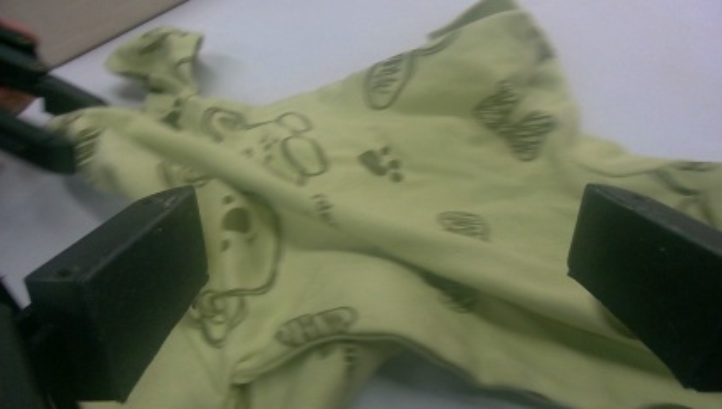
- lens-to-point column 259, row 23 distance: 14.4 inches
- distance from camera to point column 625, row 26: 11.0 inches
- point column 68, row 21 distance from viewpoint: 13.6 inches
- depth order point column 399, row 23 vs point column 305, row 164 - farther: point column 399, row 23
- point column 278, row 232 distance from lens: 7.6 inches
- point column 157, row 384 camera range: 5.9 inches
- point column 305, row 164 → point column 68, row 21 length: 12.2 inches
